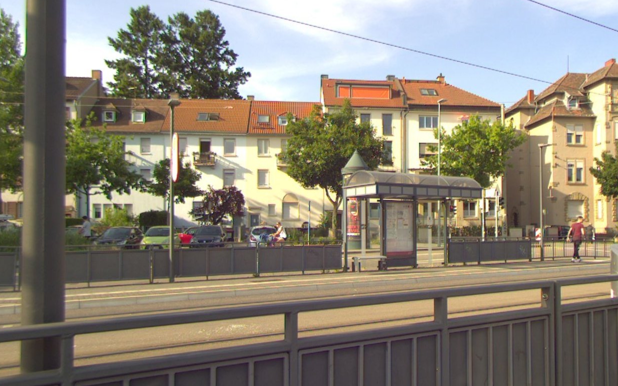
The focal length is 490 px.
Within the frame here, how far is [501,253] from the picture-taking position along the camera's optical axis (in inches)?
731

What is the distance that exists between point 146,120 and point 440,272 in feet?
136

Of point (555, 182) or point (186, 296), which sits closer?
point (186, 296)

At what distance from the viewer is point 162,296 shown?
10162 millimetres

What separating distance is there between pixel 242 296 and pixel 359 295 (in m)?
2.43

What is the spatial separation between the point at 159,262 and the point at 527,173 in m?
50.8

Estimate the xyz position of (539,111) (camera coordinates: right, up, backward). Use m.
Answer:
(24.80, 8.37, -51.58)

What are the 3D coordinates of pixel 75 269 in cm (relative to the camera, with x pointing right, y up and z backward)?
(-554, -176, -1210)

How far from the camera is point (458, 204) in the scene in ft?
155

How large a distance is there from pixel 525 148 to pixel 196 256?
1987 inches

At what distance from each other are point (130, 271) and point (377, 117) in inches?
1554

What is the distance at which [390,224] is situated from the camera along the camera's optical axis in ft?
53.4

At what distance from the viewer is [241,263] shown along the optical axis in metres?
13.9

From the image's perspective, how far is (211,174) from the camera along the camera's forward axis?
48574 millimetres

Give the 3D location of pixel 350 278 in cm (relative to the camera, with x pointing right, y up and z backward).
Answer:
(104, -205, -1218)

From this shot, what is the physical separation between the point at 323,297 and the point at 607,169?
39978 millimetres

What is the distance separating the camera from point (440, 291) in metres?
10.8

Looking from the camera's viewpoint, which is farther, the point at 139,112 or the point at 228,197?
the point at 139,112

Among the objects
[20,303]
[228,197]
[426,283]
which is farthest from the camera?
[228,197]

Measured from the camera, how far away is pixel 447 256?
56.7 ft

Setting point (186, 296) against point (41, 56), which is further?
point (186, 296)

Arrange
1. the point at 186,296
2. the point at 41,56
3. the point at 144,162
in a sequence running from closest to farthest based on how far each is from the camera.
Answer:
the point at 41,56
the point at 186,296
the point at 144,162

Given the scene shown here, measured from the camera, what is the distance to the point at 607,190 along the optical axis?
4259 centimetres
